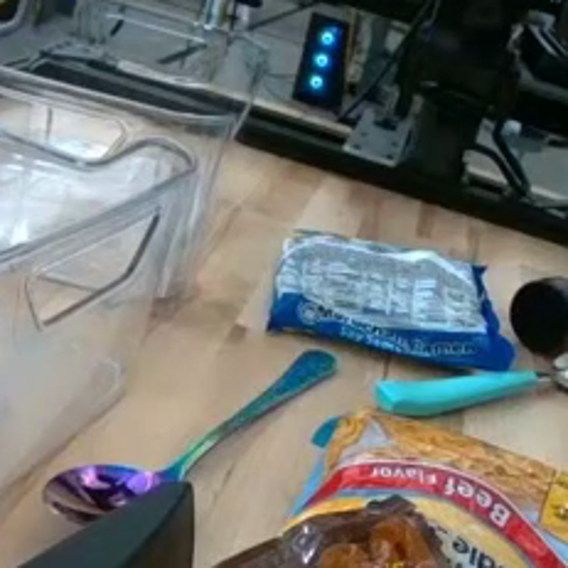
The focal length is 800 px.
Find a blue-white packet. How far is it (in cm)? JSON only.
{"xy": [397, 301], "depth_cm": 45.6}
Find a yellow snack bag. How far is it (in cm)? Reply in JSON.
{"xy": [505, 510], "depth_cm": 27.9}
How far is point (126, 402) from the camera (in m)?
0.350
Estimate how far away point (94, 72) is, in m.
0.711
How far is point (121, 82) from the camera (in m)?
0.715
